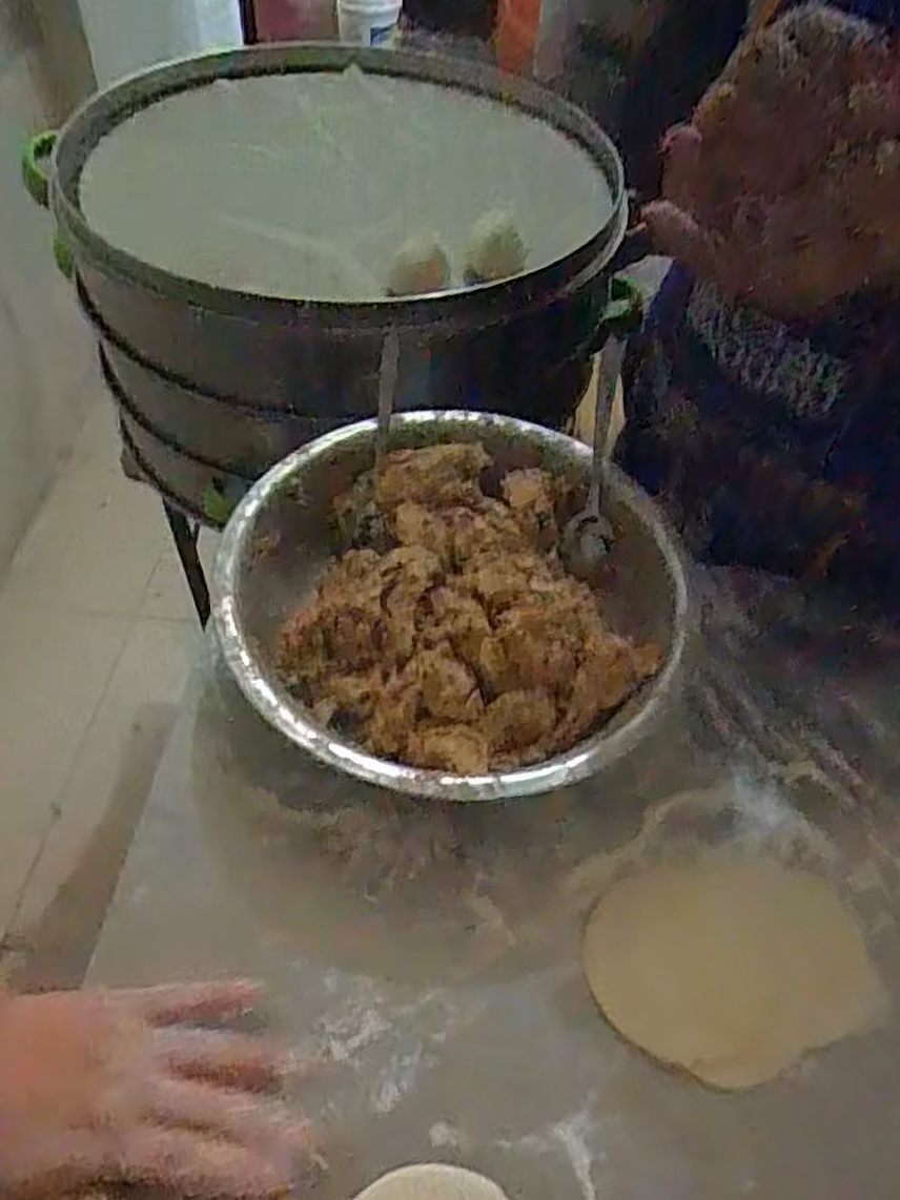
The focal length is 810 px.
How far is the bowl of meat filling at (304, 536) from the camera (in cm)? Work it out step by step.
Endpoints: (211, 606), (691, 606)
True size ≈ 31.9 cm
Apparent size = 691 - 211 = 480 px
Depth = focal length × true size / apparent size = 810 × 31.9 / 480 = 53.8 cm
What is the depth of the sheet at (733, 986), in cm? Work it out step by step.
Endpoints: (584, 974), (879, 974)
True size ≈ 16.4 cm
Apparent size = 879 - 584 = 295 px
Depth = focal length × true size / apparent size = 810 × 16.4 / 295 = 45.0 cm
